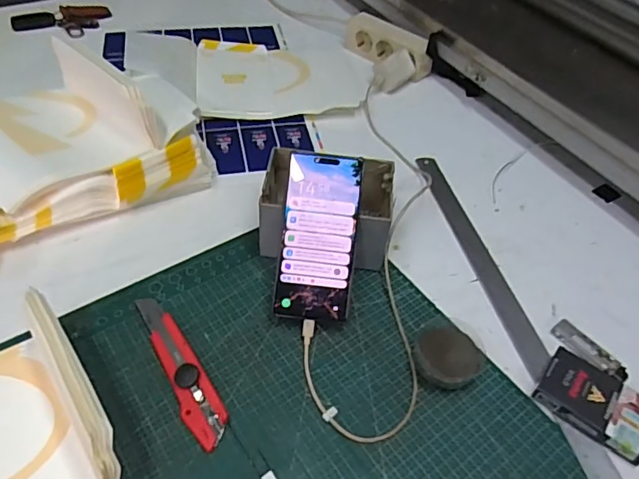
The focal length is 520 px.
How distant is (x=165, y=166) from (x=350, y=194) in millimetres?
235

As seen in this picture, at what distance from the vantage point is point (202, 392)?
457 mm

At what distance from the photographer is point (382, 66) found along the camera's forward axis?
0.828 meters

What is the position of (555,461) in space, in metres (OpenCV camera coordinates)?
(0.203, 0.191, 0.445)

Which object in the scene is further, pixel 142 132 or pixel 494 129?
pixel 494 129

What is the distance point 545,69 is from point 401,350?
506 millimetres

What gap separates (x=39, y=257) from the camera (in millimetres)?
562

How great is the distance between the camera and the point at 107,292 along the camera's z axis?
530 mm

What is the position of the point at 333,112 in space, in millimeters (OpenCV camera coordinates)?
(21, -193, 789)

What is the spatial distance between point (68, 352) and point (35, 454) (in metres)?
0.093

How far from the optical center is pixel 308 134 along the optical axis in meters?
0.755

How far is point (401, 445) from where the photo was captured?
0.445 meters

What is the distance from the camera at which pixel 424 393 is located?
18.90 inches

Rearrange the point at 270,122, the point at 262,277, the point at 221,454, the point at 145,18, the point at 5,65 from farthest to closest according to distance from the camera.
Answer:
the point at 145,18 → the point at 5,65 → the point at 270,122 → the point at 262,277 → the point at 221,454

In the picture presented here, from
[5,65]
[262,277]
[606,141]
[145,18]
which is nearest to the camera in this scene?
[262,277]

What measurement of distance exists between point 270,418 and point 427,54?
2.185 ft

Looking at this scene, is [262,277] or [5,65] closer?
[262,277]

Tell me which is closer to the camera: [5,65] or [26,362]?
[26,362]

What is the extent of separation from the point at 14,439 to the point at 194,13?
2.769ft

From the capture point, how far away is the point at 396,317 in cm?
53.6

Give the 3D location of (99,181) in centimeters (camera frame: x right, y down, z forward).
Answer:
(-24.9, -6.5, 58.6)

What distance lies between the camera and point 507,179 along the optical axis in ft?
2.329

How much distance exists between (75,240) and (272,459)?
1.091 feet
